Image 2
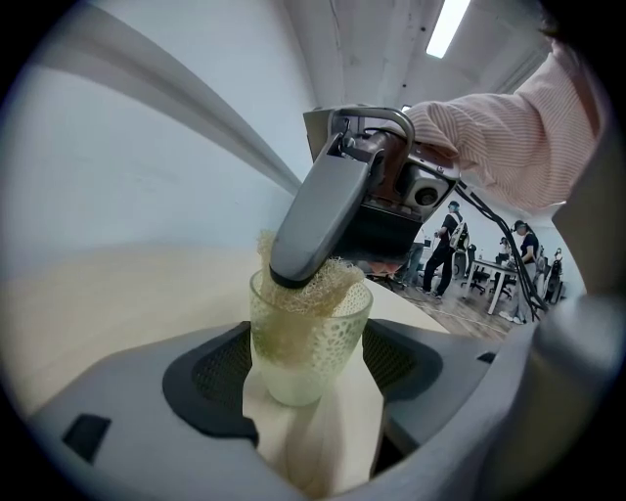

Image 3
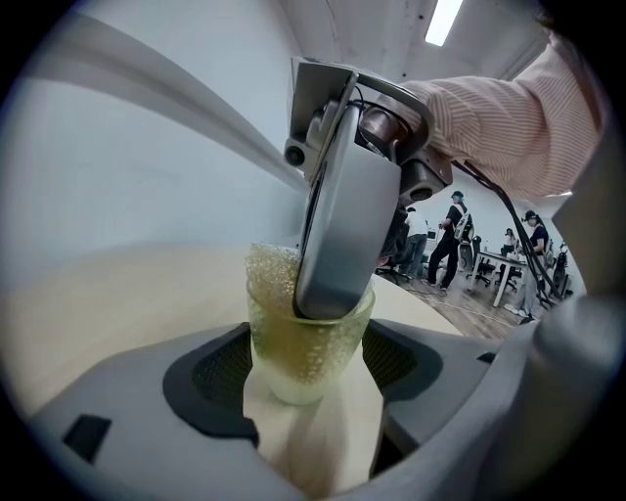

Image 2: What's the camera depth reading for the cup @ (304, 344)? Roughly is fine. About 52 millimetres
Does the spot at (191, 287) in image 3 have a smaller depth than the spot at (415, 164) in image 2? No
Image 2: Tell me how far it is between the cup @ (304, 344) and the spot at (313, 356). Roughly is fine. About 9 millimetres
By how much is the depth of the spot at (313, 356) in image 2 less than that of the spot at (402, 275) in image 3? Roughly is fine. 2264 millimetres
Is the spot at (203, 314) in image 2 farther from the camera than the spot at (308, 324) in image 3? Yes
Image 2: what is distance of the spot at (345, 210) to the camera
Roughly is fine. About 77 millimetres
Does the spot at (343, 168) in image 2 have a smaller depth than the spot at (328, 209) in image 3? No
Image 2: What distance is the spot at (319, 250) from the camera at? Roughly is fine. About 74 millimetres
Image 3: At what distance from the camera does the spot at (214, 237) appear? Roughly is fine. About 829 millimetres
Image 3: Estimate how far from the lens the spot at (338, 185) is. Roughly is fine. About 58 millimetres
